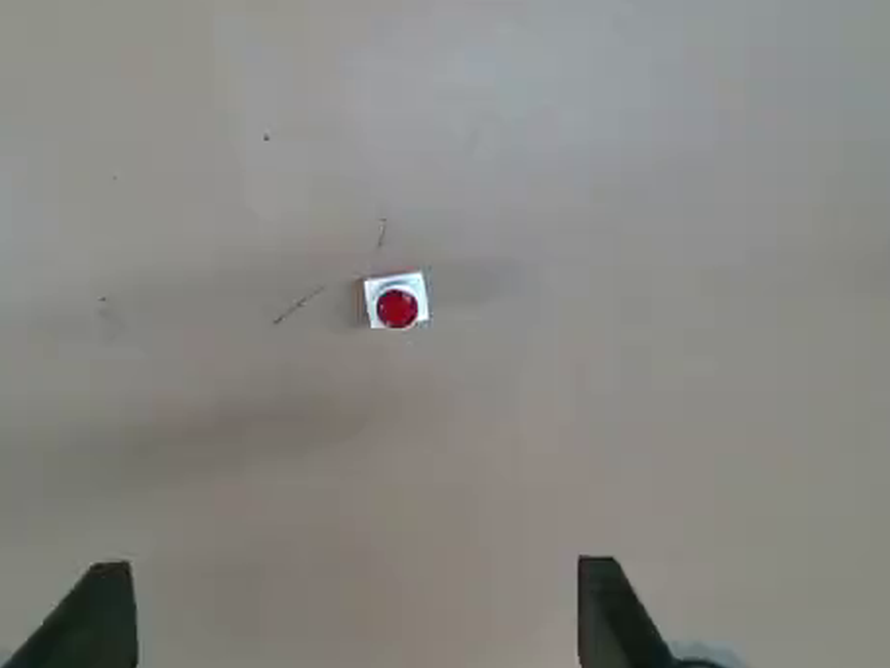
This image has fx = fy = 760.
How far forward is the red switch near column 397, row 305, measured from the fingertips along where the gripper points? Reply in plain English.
The gripper's remaining advance to be level with the red switch near column 397, row 305 is 288 mm.

